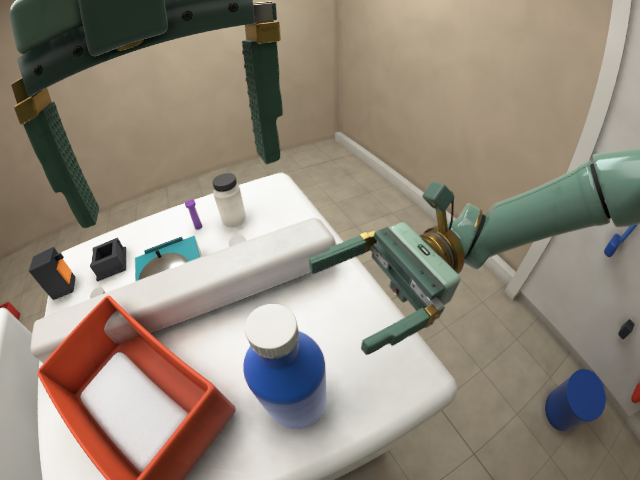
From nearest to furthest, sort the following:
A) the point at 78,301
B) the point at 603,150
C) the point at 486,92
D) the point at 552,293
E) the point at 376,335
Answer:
the point at 376,335 → the point at 78,301 → the point at 603,150 → the point at 552,293 → the point at 486,92

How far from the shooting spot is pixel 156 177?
257.4 centimetres

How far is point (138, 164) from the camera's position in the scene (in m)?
2.401

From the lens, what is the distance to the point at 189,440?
12.91 inches

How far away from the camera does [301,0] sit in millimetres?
2114

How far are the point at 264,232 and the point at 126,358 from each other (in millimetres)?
445

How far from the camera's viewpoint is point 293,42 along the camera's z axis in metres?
2.366

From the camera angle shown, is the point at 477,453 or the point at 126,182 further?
the point at 126,182

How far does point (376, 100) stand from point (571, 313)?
7.209 ft

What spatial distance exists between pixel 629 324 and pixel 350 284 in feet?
4.744

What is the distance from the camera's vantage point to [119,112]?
2026mm

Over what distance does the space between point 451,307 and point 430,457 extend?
86.3 cm

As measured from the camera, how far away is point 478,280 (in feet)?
5.739

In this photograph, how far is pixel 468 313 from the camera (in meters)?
1.579

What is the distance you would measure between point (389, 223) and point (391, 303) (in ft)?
5.364

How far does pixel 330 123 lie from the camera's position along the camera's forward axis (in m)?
3.122

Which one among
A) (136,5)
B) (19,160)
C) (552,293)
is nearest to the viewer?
(136,5)

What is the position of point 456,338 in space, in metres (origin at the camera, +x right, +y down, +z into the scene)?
(0.743, 0.536, 1.471)

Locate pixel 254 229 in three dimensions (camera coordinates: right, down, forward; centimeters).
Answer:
(-16.9, -2.7, 76.6)

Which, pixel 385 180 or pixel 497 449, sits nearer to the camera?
pixel 497 449

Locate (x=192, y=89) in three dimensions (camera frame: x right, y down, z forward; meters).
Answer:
(-1.109, -1.309, 2.242)

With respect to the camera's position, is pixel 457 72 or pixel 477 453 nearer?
pixel 477 453

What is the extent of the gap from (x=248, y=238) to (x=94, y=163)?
2447 millimetres
